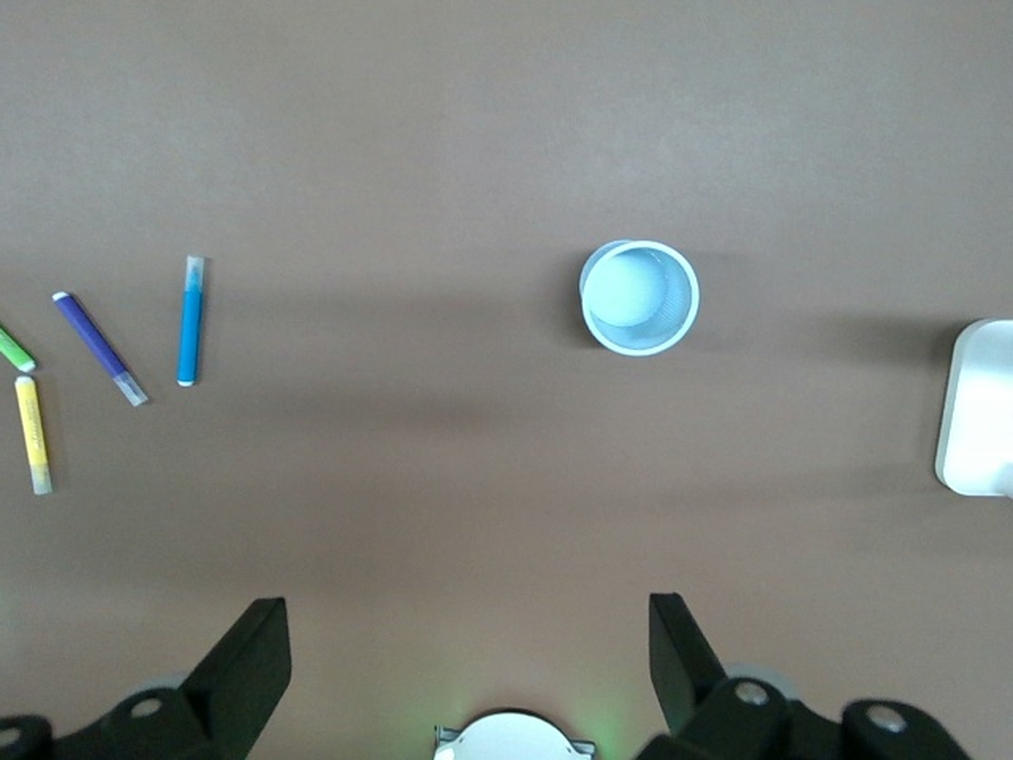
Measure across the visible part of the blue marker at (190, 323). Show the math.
True span ≈ 12.8 cm
Opposite edges: (186, 385), (195, 258)
Span in pixels = sqrt((195 - 186)^2 + (385 - 258)^2) = 127 px
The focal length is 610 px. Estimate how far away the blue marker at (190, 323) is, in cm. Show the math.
Depth = focal length * true span / span in pixels = 610 * 12.8 / 127 = 61.5 cm
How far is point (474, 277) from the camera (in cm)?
57.4
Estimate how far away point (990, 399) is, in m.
0.552
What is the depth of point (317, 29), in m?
0.527
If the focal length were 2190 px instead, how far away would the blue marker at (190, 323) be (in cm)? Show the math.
Depth = focal length * true span / span in pixels = 2190 * 12.8 / 127 = 220.7 cm
